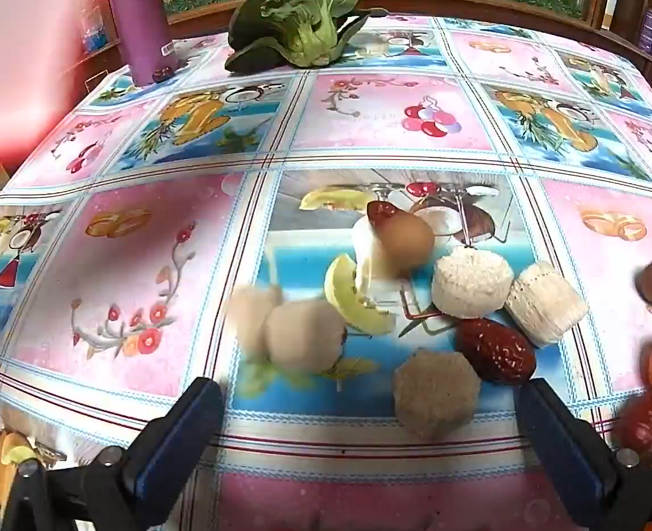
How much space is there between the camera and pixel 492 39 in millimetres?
335

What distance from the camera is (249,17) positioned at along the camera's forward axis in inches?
9.43

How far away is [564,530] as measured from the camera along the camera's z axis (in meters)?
0.068

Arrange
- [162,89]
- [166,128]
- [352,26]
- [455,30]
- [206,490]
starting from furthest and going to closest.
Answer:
[455,30]
[162,89]
[352,26]
[166,128]
[206,490]

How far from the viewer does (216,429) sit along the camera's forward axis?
104 mm

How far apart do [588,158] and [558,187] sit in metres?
0.061

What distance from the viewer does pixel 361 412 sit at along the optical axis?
107mm

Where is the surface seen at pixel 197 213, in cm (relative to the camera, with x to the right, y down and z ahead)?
(-6.8, -2.8, 17.6)

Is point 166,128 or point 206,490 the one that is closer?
point 206,490

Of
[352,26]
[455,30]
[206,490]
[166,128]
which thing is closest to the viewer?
[206,490]

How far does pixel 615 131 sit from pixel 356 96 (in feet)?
0.779

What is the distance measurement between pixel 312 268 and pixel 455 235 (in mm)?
65

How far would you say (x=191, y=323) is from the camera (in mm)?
135

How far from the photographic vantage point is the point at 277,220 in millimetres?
165

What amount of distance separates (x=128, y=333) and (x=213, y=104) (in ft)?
0.689

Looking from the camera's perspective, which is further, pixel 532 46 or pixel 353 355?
pixel 532 46

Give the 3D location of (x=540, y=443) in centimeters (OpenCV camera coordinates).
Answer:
(6.1, 5.2, 7.7)

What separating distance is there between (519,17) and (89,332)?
1.349 metres

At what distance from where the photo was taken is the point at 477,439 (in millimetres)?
95

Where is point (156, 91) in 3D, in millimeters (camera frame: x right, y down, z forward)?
(-193, -193, 320)

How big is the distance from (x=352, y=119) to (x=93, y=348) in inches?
8.00

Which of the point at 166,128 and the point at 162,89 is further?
the point at 162,89

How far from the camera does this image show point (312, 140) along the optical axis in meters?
0.207
